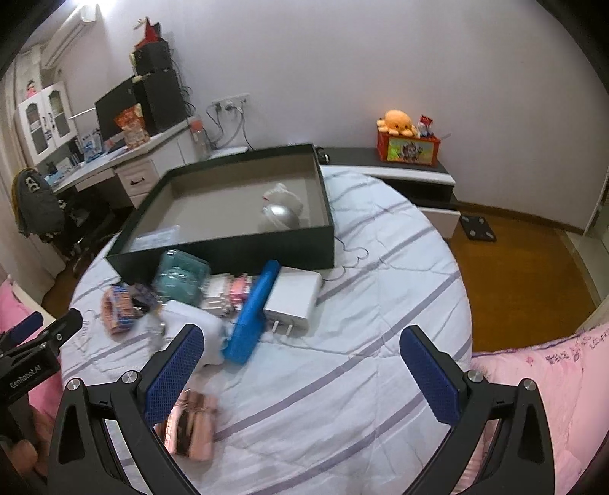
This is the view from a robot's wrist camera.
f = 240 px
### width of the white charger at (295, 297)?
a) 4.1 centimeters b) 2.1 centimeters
a

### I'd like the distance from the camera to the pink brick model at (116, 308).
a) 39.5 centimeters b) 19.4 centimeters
b

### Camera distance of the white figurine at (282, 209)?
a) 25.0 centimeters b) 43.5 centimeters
a

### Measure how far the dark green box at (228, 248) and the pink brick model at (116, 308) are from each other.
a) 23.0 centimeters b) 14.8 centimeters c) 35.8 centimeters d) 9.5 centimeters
b

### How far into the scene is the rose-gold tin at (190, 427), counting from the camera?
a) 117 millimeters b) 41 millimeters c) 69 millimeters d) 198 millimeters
a

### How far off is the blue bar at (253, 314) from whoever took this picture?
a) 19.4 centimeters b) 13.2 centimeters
a

